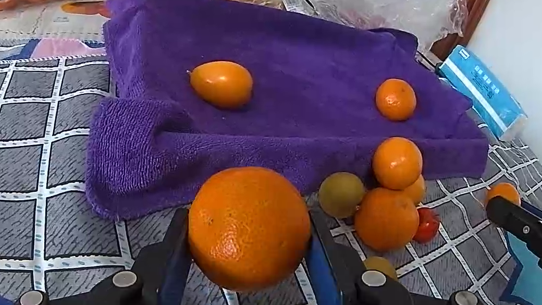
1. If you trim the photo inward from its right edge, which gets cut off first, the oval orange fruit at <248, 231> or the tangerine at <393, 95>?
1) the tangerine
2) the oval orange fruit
1) the tangerine
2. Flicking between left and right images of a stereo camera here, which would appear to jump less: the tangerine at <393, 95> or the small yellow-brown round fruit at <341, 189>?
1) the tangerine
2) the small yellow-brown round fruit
1) the tangerine
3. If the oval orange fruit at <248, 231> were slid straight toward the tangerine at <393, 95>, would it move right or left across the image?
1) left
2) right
2) right
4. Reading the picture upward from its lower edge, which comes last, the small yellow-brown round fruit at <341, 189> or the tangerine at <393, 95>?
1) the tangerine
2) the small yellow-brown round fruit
1) the tangerine
